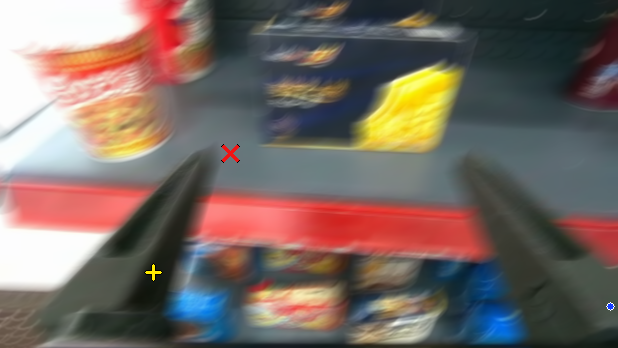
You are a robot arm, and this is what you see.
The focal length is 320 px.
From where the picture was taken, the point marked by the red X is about 27.3 cm away.
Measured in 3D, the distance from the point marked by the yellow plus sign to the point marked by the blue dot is 10.3 cm.
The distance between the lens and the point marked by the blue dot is 6.6 cm.
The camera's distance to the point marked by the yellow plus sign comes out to 7.8 cm.
